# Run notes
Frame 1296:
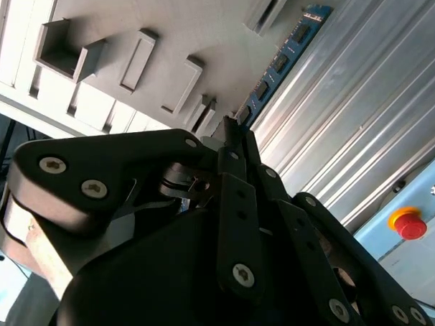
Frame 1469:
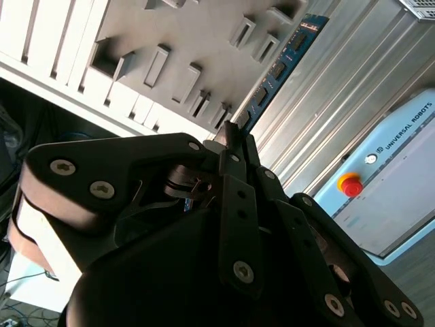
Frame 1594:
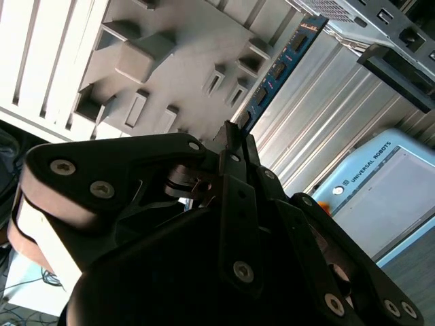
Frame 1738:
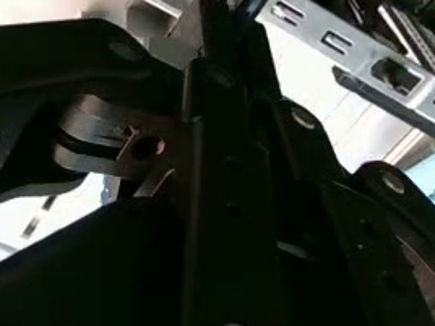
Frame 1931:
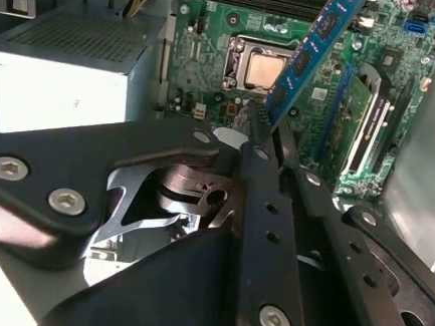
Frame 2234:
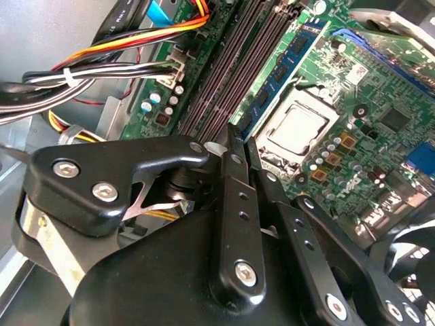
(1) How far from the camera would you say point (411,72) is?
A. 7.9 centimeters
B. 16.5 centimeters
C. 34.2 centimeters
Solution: B. 16.5 centimeters
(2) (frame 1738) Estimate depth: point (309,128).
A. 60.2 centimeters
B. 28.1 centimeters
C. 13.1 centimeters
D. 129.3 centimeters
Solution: C. 13.1 centimeters
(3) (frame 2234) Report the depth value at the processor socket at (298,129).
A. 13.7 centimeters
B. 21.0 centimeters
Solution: B. 21.0 centimeters
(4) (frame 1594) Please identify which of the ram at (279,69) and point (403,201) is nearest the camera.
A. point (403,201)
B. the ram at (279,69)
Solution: B. the ram at (279,69)
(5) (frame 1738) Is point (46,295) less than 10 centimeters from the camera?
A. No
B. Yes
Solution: B. Yes
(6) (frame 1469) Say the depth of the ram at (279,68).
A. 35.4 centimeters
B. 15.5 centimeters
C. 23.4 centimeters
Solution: B. 15.5 centimeters
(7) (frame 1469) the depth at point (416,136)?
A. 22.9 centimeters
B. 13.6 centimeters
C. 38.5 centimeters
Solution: C. 38.5 centimeters
